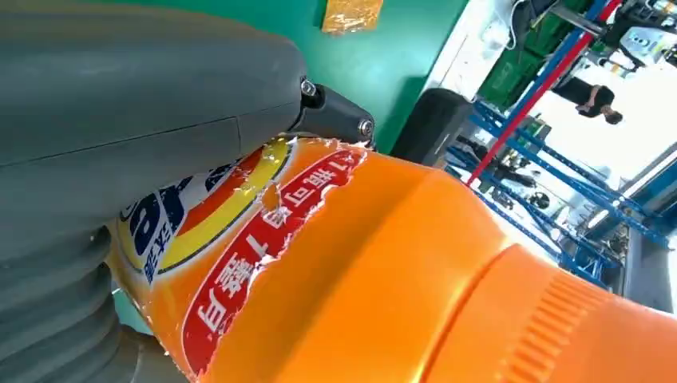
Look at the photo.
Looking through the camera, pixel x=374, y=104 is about 65 centimeters away.
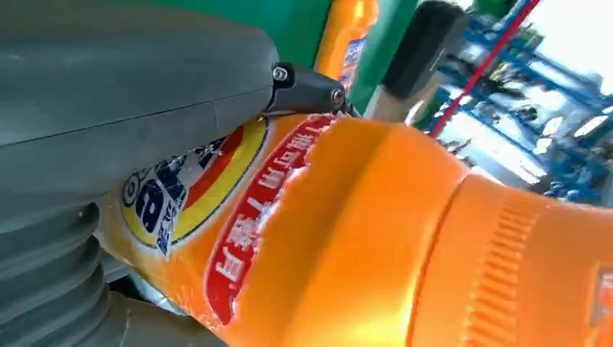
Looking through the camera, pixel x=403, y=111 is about 88 centimeters away.
